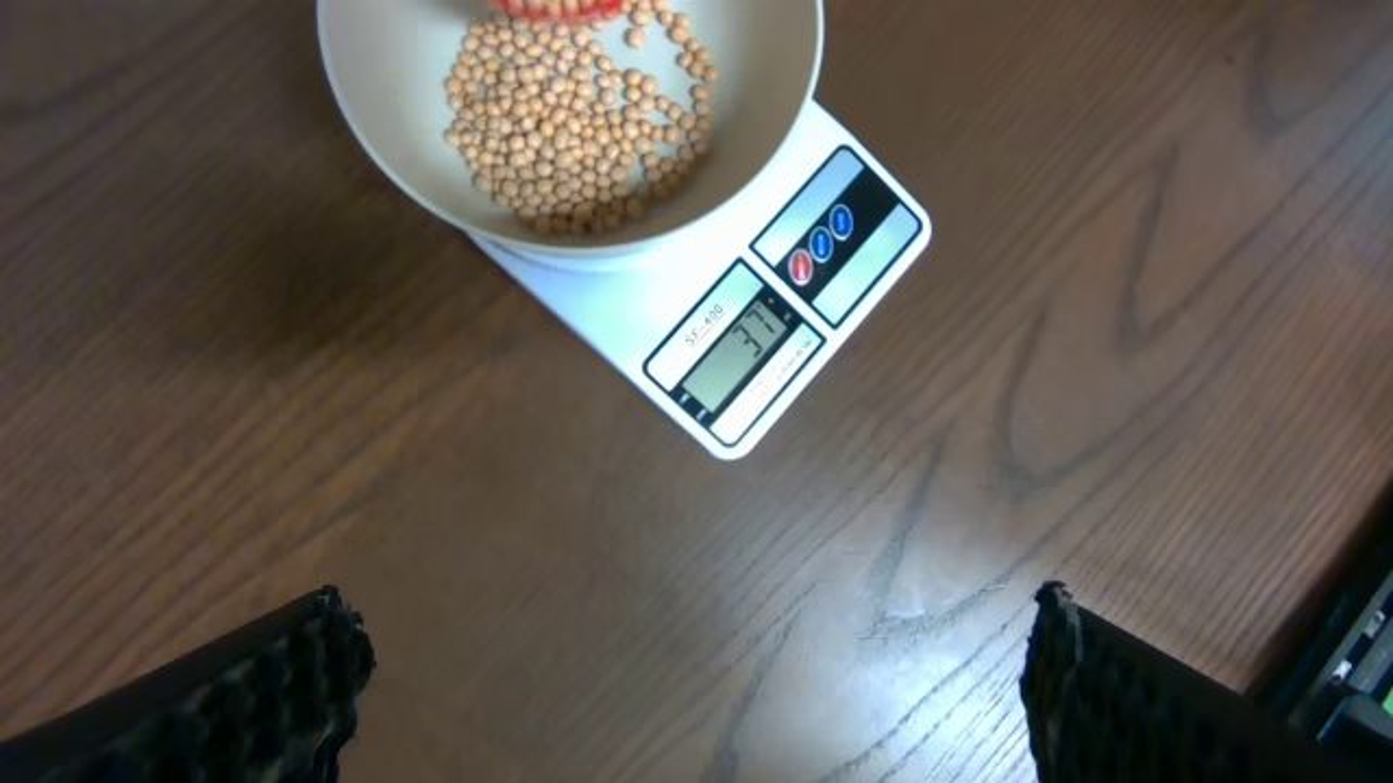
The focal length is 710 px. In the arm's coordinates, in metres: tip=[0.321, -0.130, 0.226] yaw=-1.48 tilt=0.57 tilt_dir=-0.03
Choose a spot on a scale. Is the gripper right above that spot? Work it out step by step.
Scale: at (723, 322)
Where the gripper would land: (658, 521)
Error right in the image ≈ 0.027 m
Error up in the image ≈ 0.089 m
Image right, in the arm's axes = (cos(yaw), sin(yaw)) = (cos(-1.48), sin(-1.48)) = (0.091, -0.996)
Image up, in the arm's axes = (-sin(yaw), cos(yaw)) = (0.996, 0.091)
Move = error right * image right + error up * image up = 0.027 * (0.091, -0.996) + 0.089 * (0.996, 0.091) = (0.091, -0.019) m
Goal = tip + move = (0.321, -0.130) + (0.091, -0.019) = (0.412, -0.149) m
Length of the move = sqrt(0.091^2 + (-0.019)^2) = 0.093 m
Lined up (within 0.02 m)? 0.093 >= 0.02, so no
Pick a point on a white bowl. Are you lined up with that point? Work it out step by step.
White bowl: at (388, 40)
Where the gripper would land: (658, 521)
Error right in the image ≈ -0.101 m
Error up in the image ≈ 0.177 m
Image right, in the arm's axes = (cos(yaw), sin(yaw)) = (cos(-1.48), sin(-1.48)) = (0.091, -0.996)
Image up, in the arm's axes = (-sin(yaw), cos(yaw)) = (0.996, 0.091)
Move = error right * image right + error up * image up = -0.101 * (0.091, -0.996) + 0.177 * (0.996, 0.091) = (0.167, 0.117) m
Goal = tip + move = (0.321, -0.130) + (0.167, 0.117) = (0.488, -0.013) m
Length of the move = sqrt(0.167^2 + 0.117^2) = 0.204 m
Lined up (within 0.02 m)? 0.204 >= 0.02, so no
